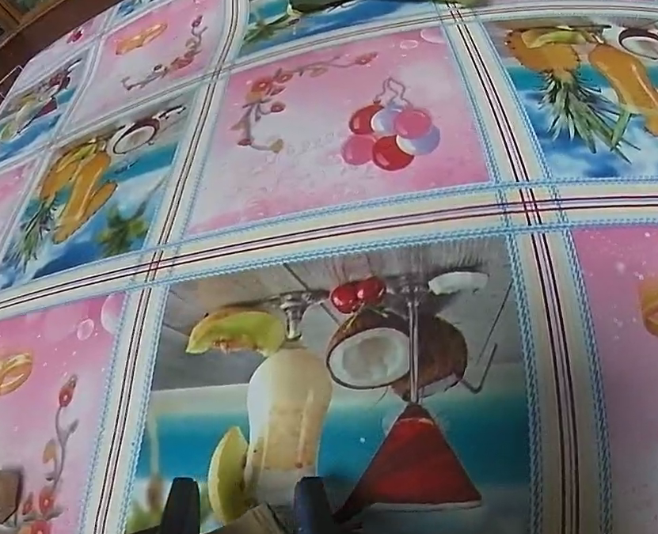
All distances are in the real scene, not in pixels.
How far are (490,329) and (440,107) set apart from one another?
106mm

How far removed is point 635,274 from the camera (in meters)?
0.13

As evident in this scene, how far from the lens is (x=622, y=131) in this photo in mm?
164

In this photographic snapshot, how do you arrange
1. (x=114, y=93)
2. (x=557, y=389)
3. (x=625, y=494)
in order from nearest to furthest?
(x=625, y=494) < (x=557, y=389) < (x=114, y=93)

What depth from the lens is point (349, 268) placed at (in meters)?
0.16

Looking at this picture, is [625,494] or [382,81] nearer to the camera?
[625,494]

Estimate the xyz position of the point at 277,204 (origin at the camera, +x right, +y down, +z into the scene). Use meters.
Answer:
(-0.020, -0.025, 0.193)

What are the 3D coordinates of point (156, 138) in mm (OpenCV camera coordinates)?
(-94, -77, 260)

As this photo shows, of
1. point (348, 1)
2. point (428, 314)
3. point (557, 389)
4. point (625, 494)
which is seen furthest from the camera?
point (348, 1)

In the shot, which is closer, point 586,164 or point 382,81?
point 586,164

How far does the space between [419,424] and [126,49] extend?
0.38 meters

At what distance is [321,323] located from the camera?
15.4 cm

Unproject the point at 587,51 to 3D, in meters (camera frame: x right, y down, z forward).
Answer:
(0.129, -0.111, 0.199)

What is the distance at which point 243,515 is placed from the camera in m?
0.11

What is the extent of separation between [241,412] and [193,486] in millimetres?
43

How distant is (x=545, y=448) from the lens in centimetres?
11.2

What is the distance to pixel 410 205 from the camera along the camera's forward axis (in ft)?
0.56

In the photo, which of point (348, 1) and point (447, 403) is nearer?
point (447, 403)

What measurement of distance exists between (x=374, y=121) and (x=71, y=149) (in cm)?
21.6

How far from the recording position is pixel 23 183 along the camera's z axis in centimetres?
30.3

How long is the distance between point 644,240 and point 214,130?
200 millimetres

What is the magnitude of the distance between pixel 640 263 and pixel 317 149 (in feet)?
0.44

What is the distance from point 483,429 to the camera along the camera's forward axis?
0.393ft
